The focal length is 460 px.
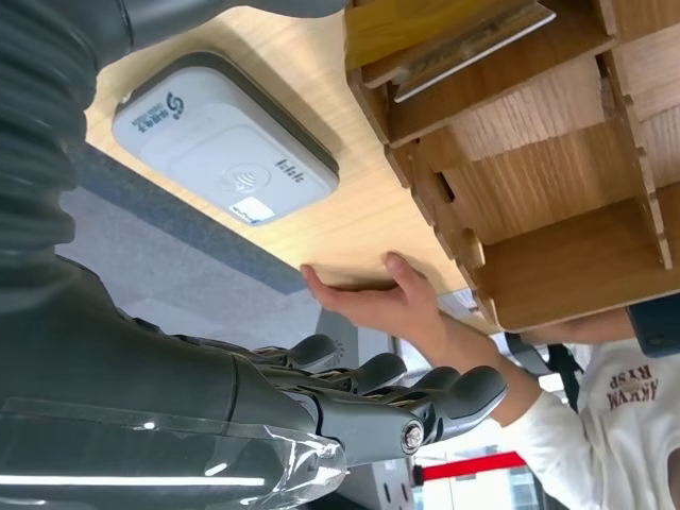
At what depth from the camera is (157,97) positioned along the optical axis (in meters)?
0.262

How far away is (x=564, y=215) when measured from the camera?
27.1cm

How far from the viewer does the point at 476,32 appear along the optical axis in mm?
174

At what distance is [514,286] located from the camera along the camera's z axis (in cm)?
27.6

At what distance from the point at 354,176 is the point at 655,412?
67.9 cm

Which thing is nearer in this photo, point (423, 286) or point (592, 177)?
point (592, 177)

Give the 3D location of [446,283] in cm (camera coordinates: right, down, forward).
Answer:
(12.3, 3.2, 51.8)

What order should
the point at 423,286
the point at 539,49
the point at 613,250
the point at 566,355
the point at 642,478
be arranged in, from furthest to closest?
the point at 566,355 → the point at 642,478 → the point at 423,286 → the point at 613,250 → the point at 539,49

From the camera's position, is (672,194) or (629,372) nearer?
(672,194)

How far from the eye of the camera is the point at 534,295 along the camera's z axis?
0.267m

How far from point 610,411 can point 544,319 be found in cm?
65.3

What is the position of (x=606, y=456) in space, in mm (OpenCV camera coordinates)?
(452, 343, 728)

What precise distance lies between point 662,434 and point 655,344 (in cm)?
39.8

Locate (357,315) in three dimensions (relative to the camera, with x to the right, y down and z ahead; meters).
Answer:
(0.021, 0.067, 0.508)

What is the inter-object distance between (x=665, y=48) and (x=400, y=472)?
1390 mm

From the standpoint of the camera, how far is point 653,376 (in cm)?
71.8

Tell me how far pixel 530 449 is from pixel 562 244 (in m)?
0.635

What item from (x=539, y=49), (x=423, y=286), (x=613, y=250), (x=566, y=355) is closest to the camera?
(x=539, y=49)

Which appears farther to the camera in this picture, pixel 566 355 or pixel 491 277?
pixel 566 355

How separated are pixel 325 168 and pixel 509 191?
123 mm

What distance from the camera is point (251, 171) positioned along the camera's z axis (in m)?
0.309

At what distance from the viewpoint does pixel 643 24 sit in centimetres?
18.1

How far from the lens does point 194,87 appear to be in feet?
0.838
